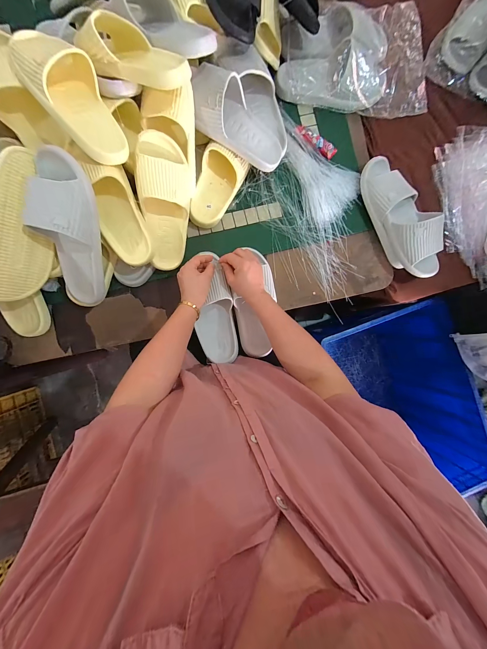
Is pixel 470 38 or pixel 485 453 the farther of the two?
pixel 485 453

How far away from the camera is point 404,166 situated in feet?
2.162

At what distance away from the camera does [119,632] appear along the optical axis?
0.479 ft

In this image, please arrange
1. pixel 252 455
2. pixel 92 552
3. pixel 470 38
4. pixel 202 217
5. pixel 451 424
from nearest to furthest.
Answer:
pixel 92 552 → pixel 252 455 → pixel 202 217 → pixel 470 38 → pixel 451 424

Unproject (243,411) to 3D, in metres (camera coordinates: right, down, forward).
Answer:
(0.001, 0.116, 0.312)

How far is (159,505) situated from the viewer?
0.206 metres

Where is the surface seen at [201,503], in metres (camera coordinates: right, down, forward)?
(-0.037, 0.159, 0.206)

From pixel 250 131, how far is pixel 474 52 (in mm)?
696

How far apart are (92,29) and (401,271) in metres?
0.783

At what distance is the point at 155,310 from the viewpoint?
57.3 cm

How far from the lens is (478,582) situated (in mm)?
163

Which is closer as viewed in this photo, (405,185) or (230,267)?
(230,267)

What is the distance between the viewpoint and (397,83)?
0.596 meters

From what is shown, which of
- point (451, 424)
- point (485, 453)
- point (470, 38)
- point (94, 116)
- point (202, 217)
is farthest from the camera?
point (451, 424)

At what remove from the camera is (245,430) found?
10.96 inches

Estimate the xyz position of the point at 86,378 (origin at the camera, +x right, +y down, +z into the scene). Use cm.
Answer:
(-68.2, 23.6, 101.4)

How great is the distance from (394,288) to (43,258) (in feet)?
2.684

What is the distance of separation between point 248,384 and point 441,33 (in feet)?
3.644

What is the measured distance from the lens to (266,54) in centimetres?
54.4

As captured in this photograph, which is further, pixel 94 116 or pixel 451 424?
pixel 451 424

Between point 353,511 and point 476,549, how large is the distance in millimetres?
88

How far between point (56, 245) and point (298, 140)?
0.603 meters

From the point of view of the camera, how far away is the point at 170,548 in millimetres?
182
